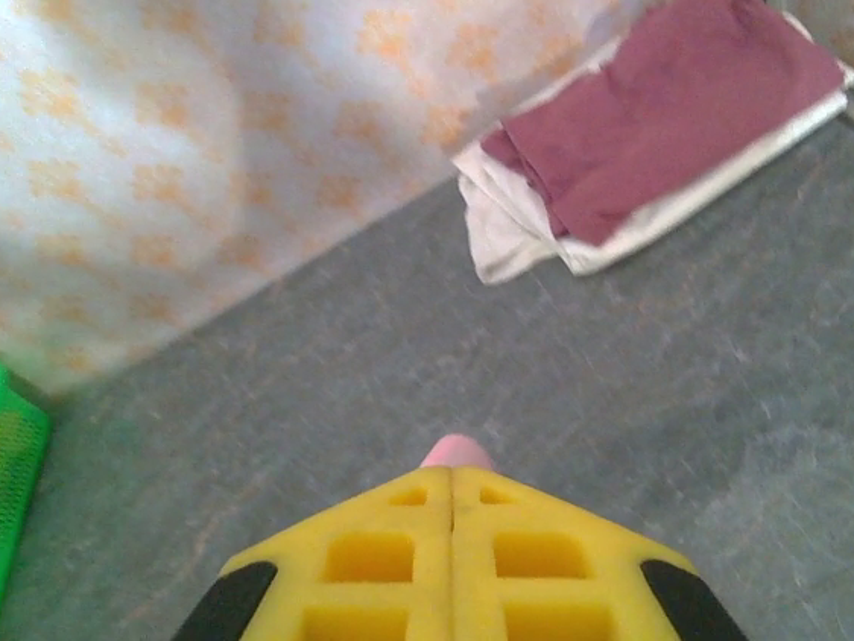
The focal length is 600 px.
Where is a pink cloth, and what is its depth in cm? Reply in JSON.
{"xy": [713, 70], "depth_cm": 49.0}
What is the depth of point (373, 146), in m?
0.647
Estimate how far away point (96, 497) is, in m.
0.634
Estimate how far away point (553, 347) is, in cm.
47.5
